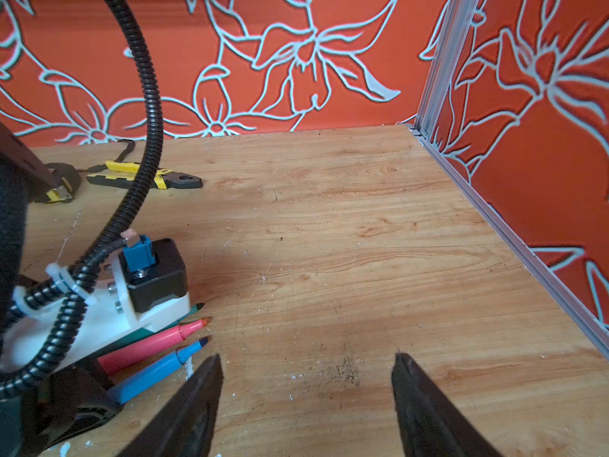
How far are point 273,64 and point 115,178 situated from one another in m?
0.327

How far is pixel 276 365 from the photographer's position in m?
0.232

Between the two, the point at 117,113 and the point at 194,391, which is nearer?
the point at 194,391

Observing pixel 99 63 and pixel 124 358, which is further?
pixel 99 63

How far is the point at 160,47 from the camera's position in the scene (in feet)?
1.426

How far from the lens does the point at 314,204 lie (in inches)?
14.78

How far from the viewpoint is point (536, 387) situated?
0.717 ft

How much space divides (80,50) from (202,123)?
20.8 centimetres

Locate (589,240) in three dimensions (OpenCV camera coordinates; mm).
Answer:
(346, 13, 306)

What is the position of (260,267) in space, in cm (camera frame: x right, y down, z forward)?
(-5.1, 4.3, 30.1)

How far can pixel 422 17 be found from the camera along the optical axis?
45.4 centimetres

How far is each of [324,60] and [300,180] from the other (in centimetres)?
24.1

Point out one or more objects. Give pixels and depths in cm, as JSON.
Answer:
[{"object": "table", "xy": [346, 237], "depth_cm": 33.2}]

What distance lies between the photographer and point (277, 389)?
22.0cm

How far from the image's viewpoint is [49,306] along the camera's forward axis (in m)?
0.141

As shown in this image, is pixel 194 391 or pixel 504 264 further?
pixel 504 264

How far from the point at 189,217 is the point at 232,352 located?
0.193 m

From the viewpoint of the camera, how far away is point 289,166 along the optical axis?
442 millimetres
